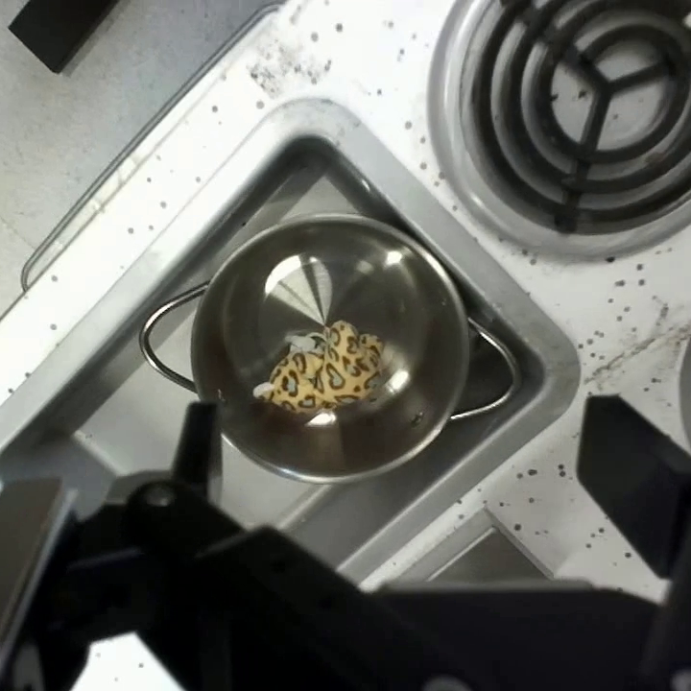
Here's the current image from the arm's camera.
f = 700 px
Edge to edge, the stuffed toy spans 4 cm.
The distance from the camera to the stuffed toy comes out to 34 cm.
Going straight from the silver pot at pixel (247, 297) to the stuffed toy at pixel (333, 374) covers 6 cm.
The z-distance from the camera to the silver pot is 33 cm.
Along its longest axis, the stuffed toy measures 7 cm.
